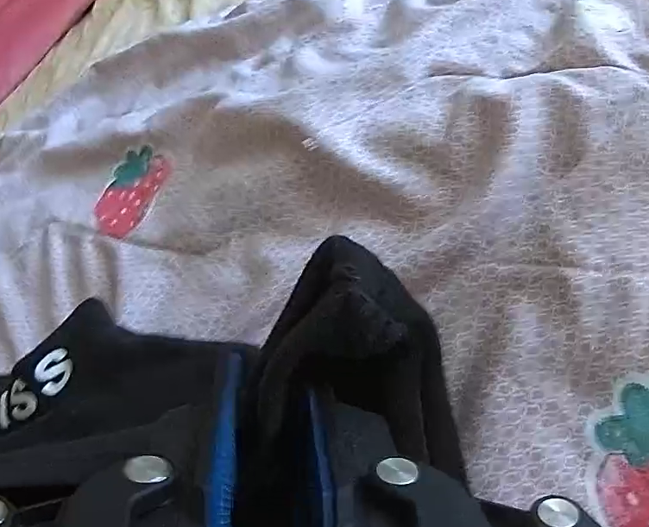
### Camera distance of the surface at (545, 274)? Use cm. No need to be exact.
16 cm

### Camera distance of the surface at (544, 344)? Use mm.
149 mm

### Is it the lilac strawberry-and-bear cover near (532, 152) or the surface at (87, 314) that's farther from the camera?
The surface at (87, 314)

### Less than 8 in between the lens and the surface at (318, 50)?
Nope

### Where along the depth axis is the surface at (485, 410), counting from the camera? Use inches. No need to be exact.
6 in

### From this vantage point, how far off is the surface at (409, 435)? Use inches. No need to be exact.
5 in

